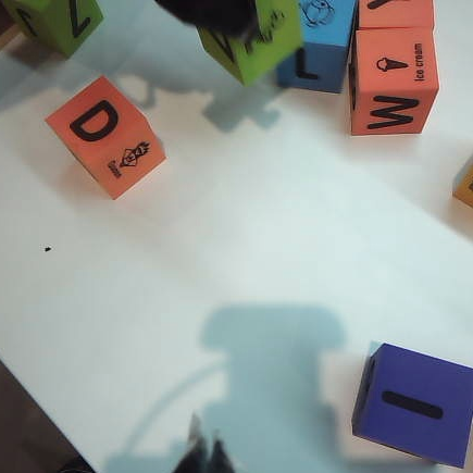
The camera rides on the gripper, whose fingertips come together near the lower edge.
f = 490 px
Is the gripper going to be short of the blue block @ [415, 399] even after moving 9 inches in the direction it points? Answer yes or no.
no
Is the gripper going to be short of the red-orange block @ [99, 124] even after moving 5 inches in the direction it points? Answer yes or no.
yes
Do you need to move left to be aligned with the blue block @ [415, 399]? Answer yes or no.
no
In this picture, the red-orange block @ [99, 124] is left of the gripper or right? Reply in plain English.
Aligning the TCP with the red-orange block @ [99, 124] requires a shift to the left.
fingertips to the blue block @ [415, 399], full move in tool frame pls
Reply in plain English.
The fingertips will meet the blue block @ [415, 399] after a gripper-frame move of 3.6 inches to the right, 4.5 inches down and 4.8 inches forward.
